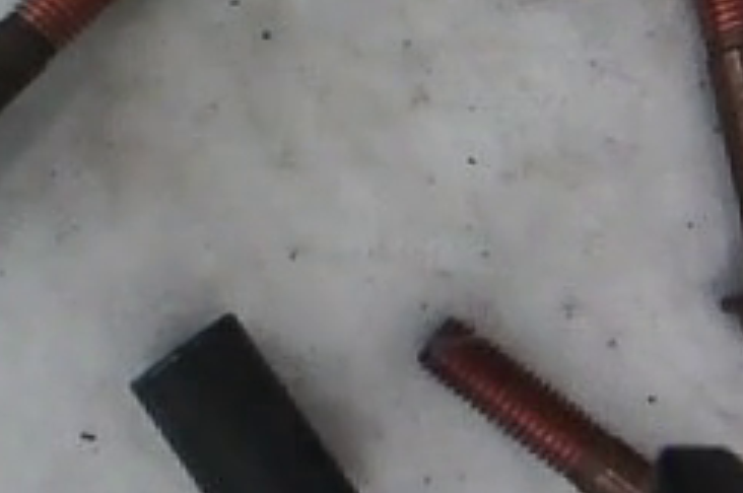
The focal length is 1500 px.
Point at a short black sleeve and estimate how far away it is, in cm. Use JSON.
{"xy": [248, 445], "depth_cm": 20.1}
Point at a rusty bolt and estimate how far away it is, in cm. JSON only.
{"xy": [534, 412], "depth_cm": 21.1}
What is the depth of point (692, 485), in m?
0.108
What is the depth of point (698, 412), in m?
0.221
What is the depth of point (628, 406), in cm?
22.0
